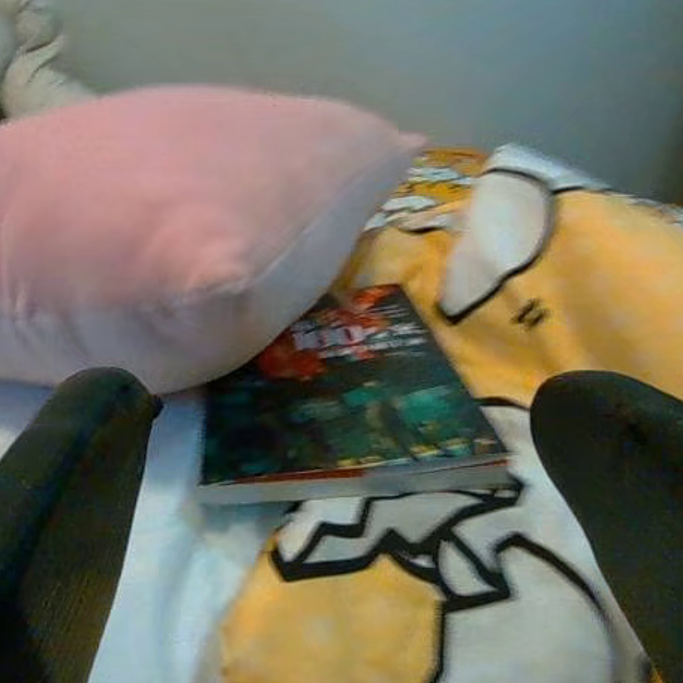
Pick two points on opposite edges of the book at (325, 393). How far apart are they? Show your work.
True size ≈ 13.4 cm
Edges: (206, 402), (463, 384)
Apparent size = sqrt((463 - 206)^2 + (402 - 384)^2) = 258 px
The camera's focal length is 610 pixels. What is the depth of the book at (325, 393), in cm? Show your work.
Distance = focal length * true size / apparent size = 610 * 13.4 / 258 = 31.7 cm
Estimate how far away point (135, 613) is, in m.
0.233
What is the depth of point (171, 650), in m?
0.227
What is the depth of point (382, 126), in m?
0.479
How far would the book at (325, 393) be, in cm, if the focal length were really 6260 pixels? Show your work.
Distance = focal length * true size / apparent size = 6260 * 13.4 / 258 = 325.1 cm
